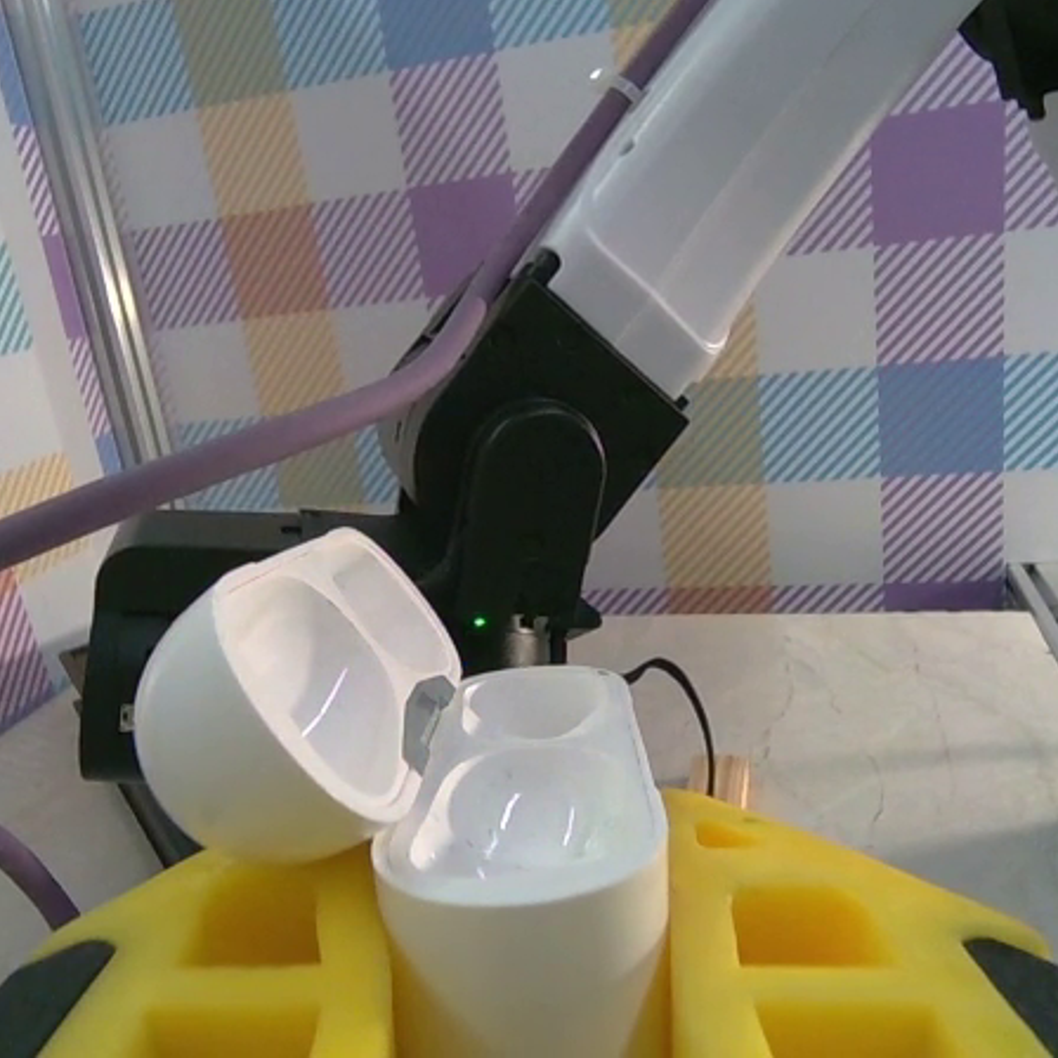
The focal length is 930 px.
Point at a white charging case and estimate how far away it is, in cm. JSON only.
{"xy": [523, 858], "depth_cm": 6.3}
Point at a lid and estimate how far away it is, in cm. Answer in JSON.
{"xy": [289, 686], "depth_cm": 7.4}
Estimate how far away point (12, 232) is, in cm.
75.2
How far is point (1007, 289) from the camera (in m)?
0.657
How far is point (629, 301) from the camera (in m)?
0.228
